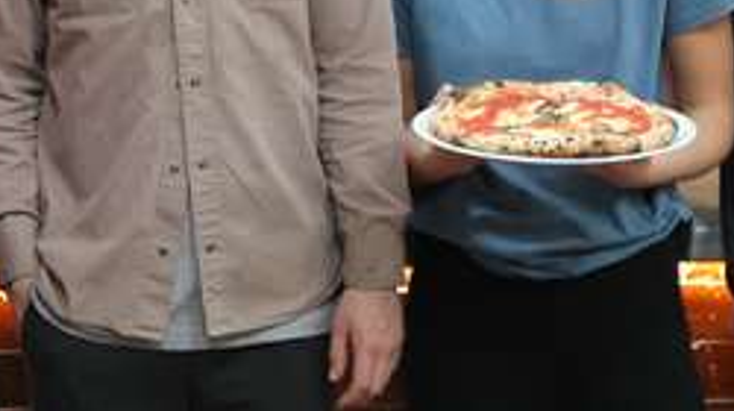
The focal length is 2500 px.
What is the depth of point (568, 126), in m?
2.75
